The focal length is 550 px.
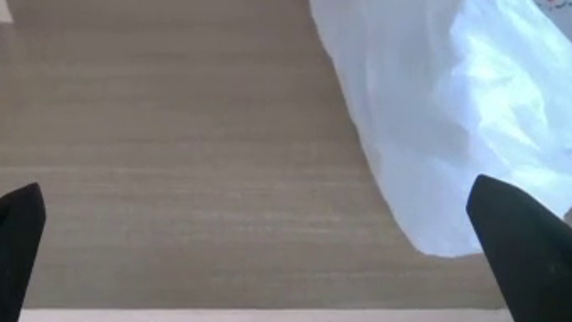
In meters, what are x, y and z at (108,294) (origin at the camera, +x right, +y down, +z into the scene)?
(-0.129, 0.097, 0.385)

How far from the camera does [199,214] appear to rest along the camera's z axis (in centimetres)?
44.1

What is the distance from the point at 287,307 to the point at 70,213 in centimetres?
18.8

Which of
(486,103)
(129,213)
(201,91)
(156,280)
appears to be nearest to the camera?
(486,103)

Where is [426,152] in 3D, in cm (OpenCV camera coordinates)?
(9.1, -0.4, 39.3)

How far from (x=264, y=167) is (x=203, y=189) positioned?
57mm

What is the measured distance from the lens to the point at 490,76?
13.53 inches

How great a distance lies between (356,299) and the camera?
410mm

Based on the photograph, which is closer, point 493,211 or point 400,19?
point 493,211

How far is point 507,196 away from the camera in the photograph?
12.3cm

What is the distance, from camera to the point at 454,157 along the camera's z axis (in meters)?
0.376

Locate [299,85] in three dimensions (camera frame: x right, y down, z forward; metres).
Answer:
(0.010, -0.070, 0.553)

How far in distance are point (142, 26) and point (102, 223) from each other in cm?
24.8

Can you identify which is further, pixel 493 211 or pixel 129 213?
pixel 129 213

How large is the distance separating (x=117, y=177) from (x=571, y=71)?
324 millimetres

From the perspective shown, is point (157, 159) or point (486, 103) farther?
point (157, 159)

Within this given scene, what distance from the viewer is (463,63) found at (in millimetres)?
348

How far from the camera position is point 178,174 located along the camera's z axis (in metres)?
0.465

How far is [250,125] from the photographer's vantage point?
20.14 inches

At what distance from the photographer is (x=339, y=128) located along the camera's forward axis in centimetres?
52.3

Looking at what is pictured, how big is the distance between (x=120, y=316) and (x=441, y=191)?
240 millimetres

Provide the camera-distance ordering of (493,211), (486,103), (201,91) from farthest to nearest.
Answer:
(201,91) → (486,103) → (493,211)

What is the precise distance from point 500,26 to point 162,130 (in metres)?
0.281
